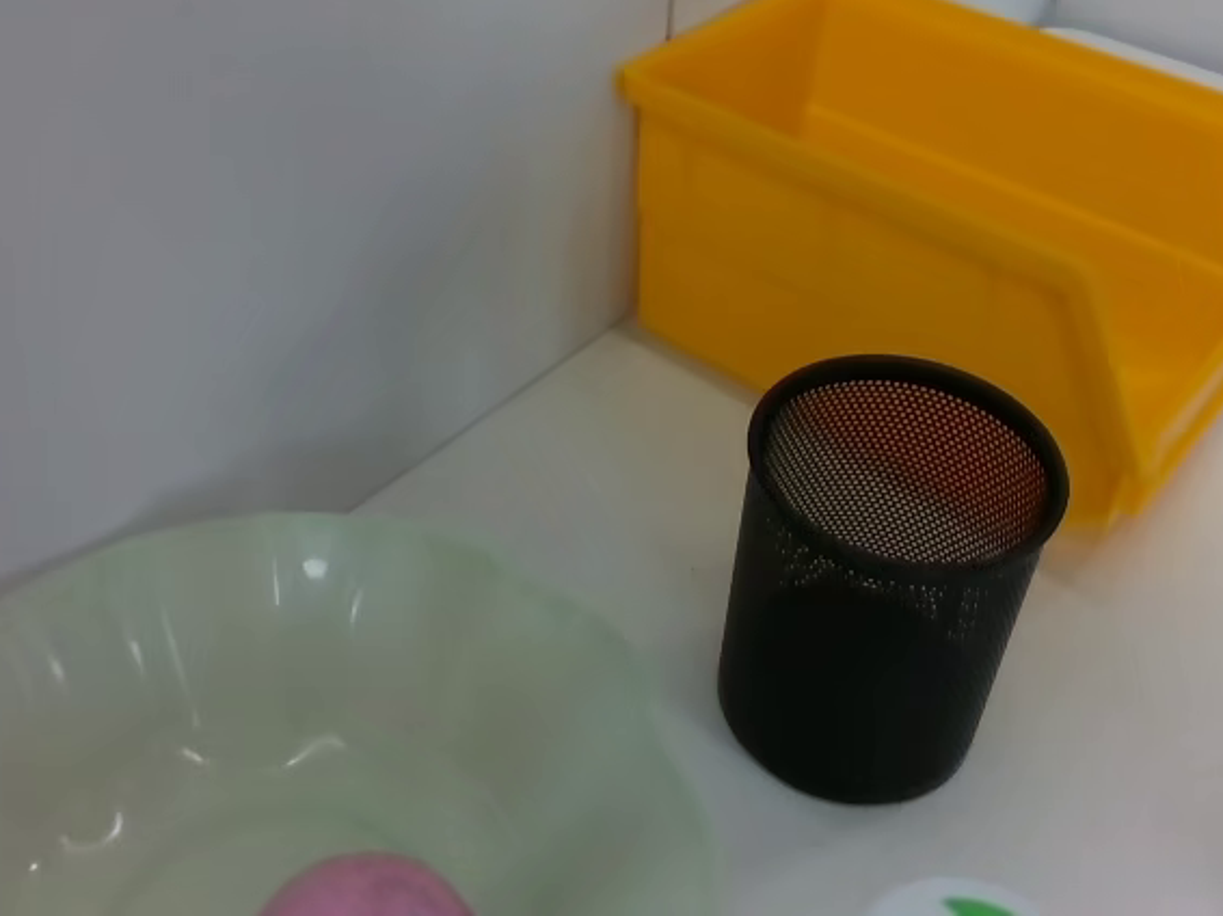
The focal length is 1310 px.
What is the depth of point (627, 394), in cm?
51.9
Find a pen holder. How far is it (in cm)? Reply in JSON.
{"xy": [886, 590], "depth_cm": 32.4}
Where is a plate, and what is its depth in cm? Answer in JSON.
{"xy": [258, 612], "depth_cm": 37.5}
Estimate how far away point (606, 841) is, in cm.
33.4
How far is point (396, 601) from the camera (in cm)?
37.9
